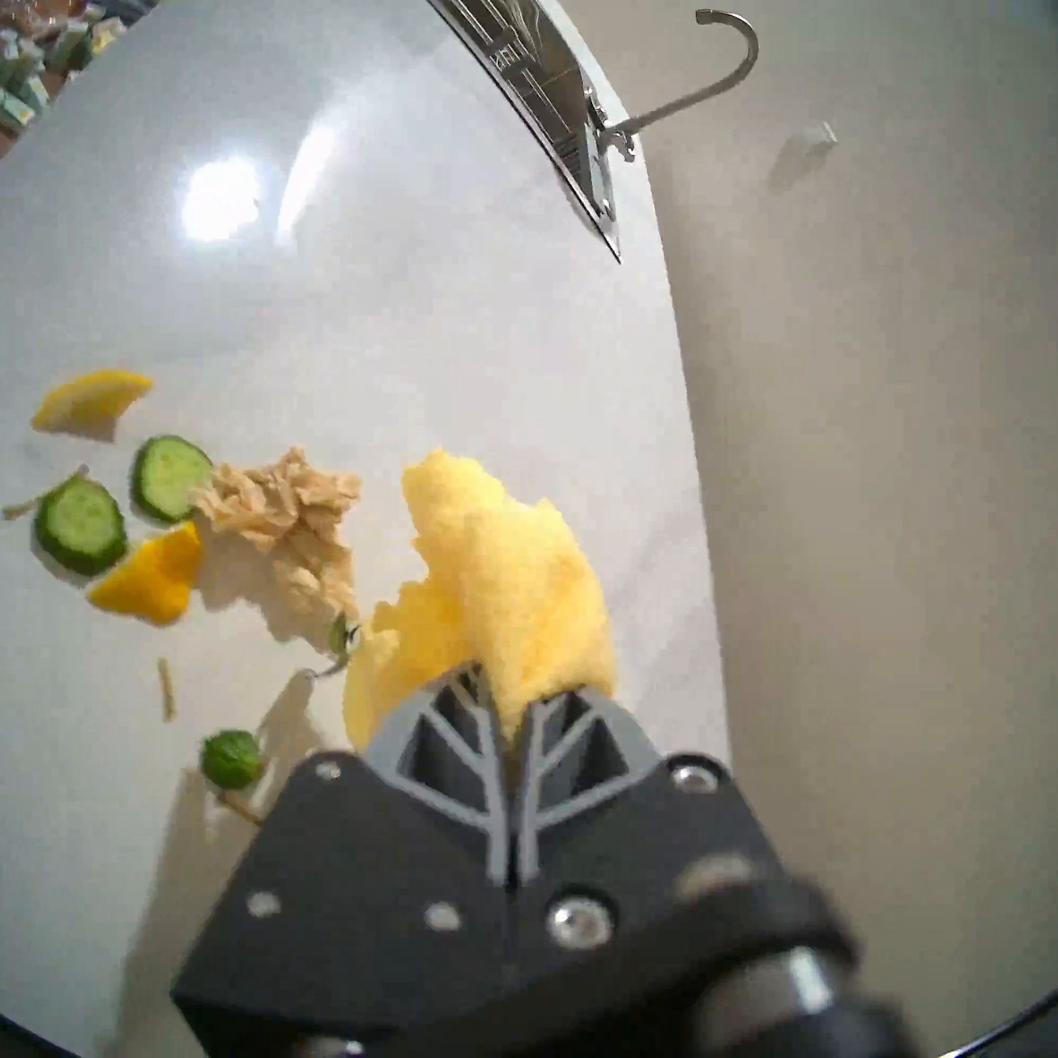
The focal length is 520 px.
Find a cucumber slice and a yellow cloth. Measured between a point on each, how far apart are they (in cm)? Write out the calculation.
Cucumber slice: pixel (174, 468), depth ≈ 17.1 cm
Yellow cloth: pixel (510, 596), depth ≈ 10.0 cm
Gap in the image plane ≈ 12.4 cm
Depth gap = 17.1 − 10.0 = 7.1 cm
Distance = √(gap in the image plane² + depth gap²) = √(12.4² + 7.1²) = 14.3 cm
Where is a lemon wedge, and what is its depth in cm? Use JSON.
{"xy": [93, 398], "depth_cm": 14.8}
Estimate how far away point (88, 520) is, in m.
0.142
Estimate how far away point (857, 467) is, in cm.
81.5
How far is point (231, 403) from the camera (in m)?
0.197
